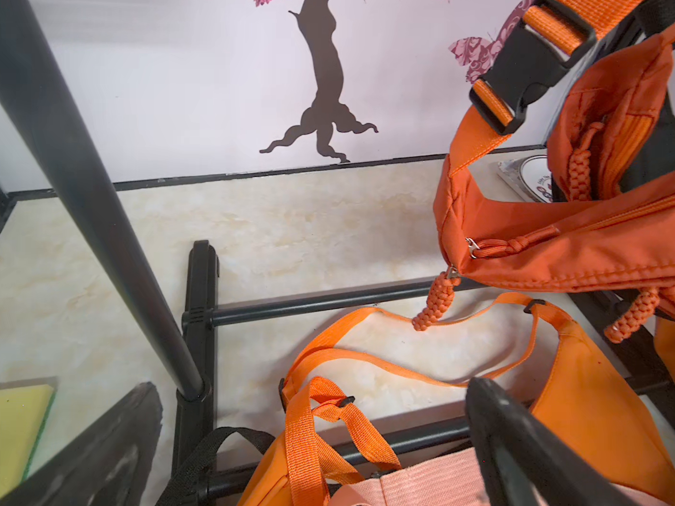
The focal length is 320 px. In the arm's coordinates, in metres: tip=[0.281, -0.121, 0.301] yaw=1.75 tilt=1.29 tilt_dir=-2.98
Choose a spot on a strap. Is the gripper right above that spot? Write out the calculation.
Strap: pixel (184, 480)
Spot straight below the gripper: below the image
Gap right in the image: about -0.094 m
Gap up in the image: about 0.025 m
Image right, in the arm's axes = (cos(yaw), sin(yaw)) = (cos(1.75), sin(1.75)) = (-0.178, 0.984)
Image up, in the arm's axes = (-sin(yaw), cos(yaw)) = (-0.984, -0.178)
Move = gap right * image right + gap up * image up = -0.094 * (-0.178, 0.984) + 0.025 * (-0.984, -0.178) = (-0.008, -0.097) m
Goal = tip + move = (0.281, -0.121) + (-0.008, -0.097) = (0.273, -0.218) m
Distance to move = sqrt((-0.008)^2 + (-0.097)^2) = 0.097 m
Lined up (within 0.02 m)? 0.097 >= 0.02, so no
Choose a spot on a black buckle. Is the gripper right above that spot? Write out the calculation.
Black buckle: pixel (527, 68)
Spot straight below the gripper: below the image
Gap right in the image: about 0.124 m
Gap up in the image: about 0.158 m
Image right, in the arm's axes = (cos(yaw), sin(yaw)) = (cos(1.75), sin(1.75)) = (-0.178, 0.984)
Image up, in the arm's axes = (-sin(yaw), cos(yaw)) = (-0.984, -0.178)
Move = gap right * image right + gap up * image up = 0.124 * (-0.178, 0.984) + 0.158 * (-0.984, -0.178) = (-0.178, 0.094) m
Goal = tip + move = (0.281, -0.121) + (-0.178, 0.094) = (0.103, -0.027) m
Distance to move = sqrt((-0.178)^2 + 0.094^2) = 0.201 m
Lined up (within 0.02 m)? 0.201 >= 0.02, so no
